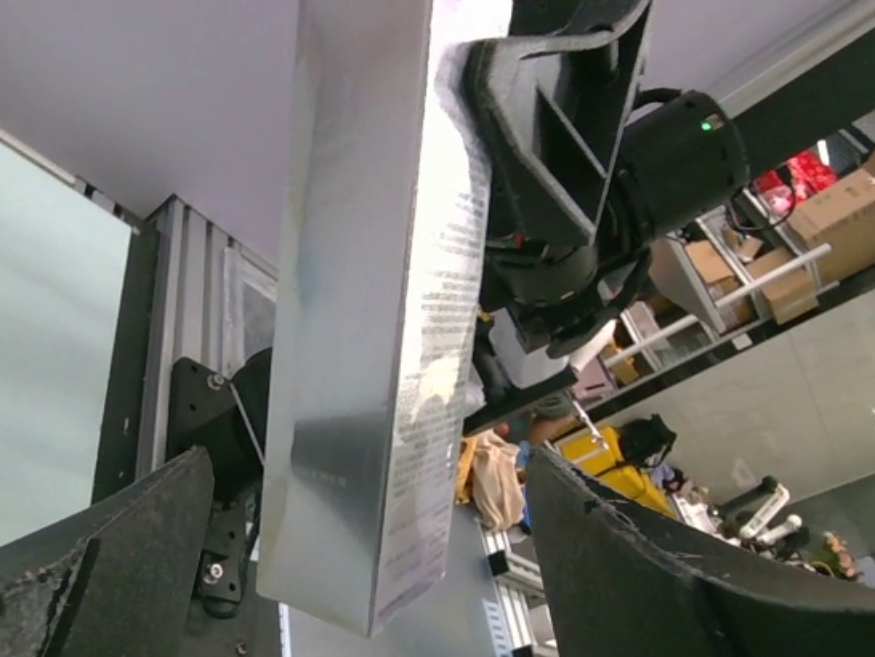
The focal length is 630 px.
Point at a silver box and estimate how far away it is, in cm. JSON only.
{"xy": [379, 284], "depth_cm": 14.2}
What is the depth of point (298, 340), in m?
0.156
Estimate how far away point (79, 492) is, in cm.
39.9
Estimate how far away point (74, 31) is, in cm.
51.1
